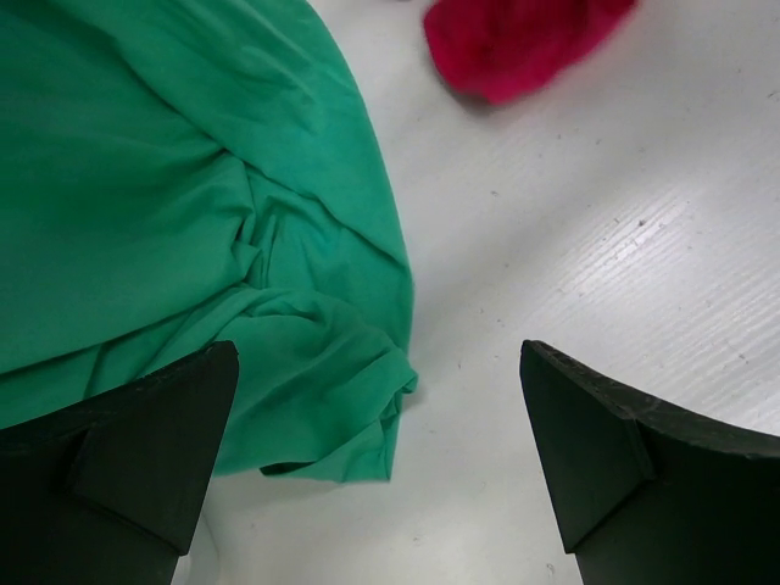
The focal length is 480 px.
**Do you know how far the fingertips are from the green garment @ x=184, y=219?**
About 171 mm.

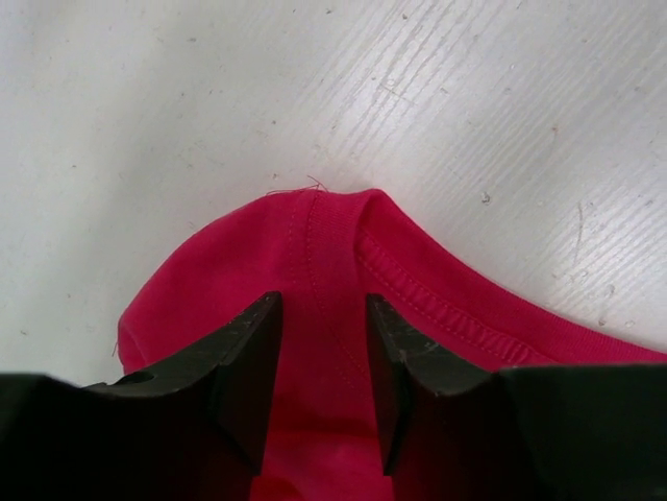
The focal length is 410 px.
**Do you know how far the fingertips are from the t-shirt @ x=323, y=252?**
About 18 mm.

